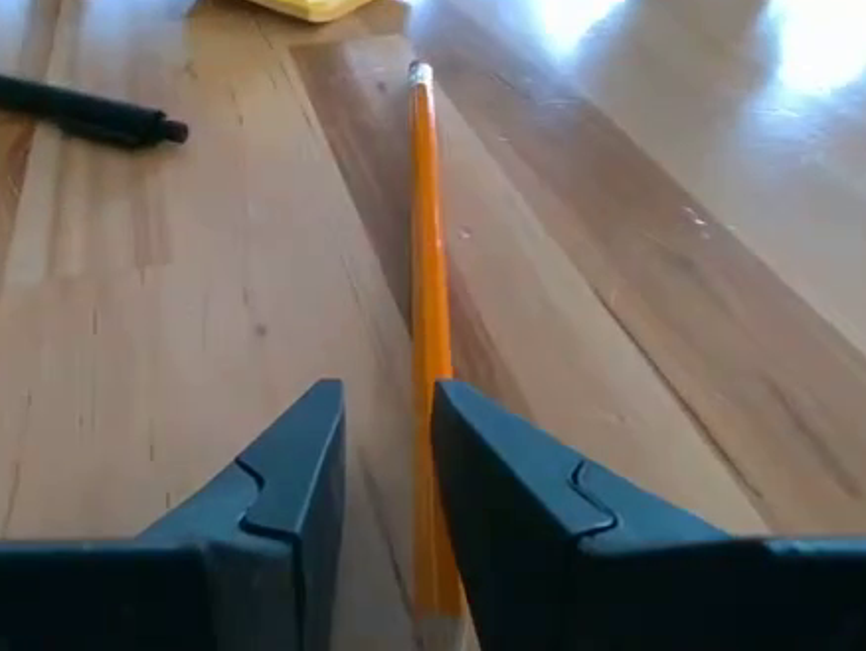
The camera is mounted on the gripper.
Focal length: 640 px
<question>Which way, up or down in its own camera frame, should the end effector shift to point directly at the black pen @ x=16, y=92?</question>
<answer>up</answer>
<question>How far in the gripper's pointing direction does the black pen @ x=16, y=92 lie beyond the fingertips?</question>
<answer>3.5in</answer>
